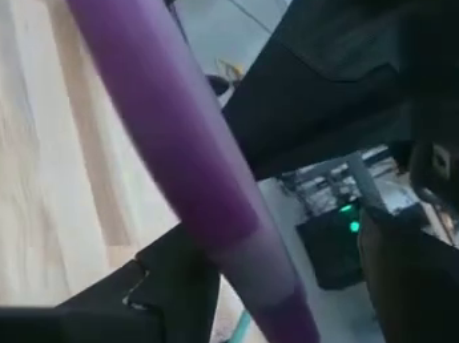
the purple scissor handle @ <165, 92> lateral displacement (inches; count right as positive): -1
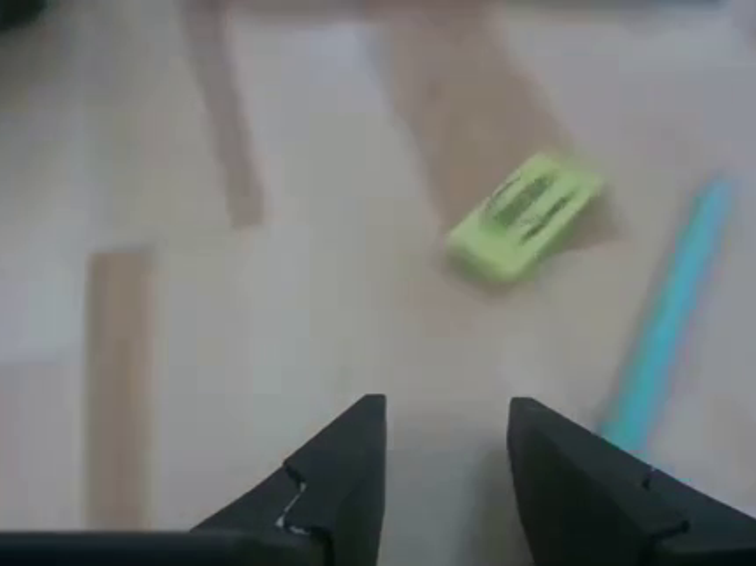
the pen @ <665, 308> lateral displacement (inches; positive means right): 2
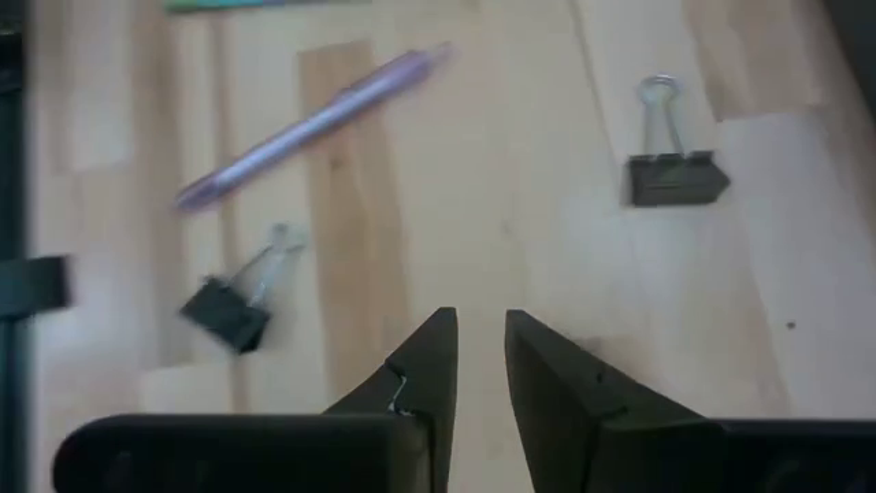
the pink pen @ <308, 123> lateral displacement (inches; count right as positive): -3
